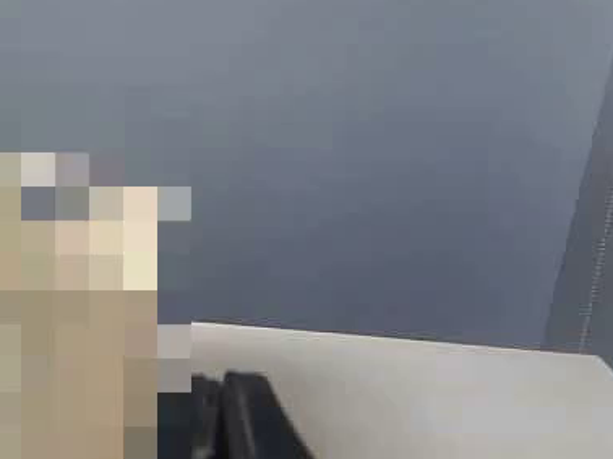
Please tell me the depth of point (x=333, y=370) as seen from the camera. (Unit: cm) 65.2
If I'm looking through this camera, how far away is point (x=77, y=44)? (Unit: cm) 90.5
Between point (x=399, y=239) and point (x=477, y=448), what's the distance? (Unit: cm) 46.7
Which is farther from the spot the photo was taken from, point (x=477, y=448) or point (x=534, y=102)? point (x=534, y=102)
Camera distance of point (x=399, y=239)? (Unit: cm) 102.0
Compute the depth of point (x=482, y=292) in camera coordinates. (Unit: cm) 105.6
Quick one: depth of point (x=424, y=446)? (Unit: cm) 56.6
